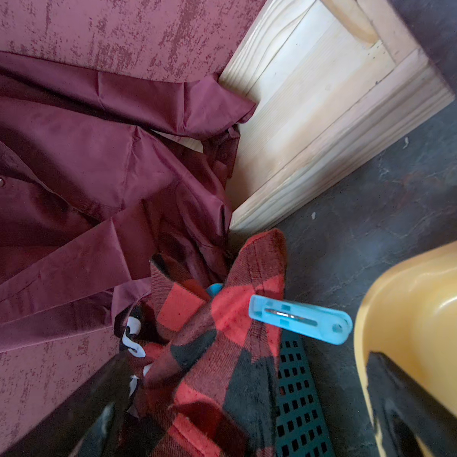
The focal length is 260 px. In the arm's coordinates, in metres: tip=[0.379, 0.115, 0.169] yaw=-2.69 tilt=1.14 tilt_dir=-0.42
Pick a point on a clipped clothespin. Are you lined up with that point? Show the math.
Clipped clothespin: at (299, 320)
Going straight down, the gripper lands at: (417, 345)
Offset right in the picture: about -0.016 m
Offset up in the picture: about 0.015 m
Picture right, in the arm's axes = (cos(yaw), sin(yaw)) = (cos(-2.69), sin(-2.69)) = (-0.900, -0.436)
Picture up, in the arm's axes = (-sin(yaw), cos(yaw)) = (0.436, -0.900)
Move = offset right * picture right + offset up * picture up = -0.016 * (-0.900, -0.436) + 0.015 * (0.436, -0.900) = (0.021, -0.007) m
New position = tip + move = (0.379, 0.115) + (0.021, -0.007) = (0.400, 0.108) m
Distance to move = sqrt(0.021^2 + (-0.007)^2) = 0.022 m
Lined up (within 0.02 m)? 0.022 >= 0.02, so no
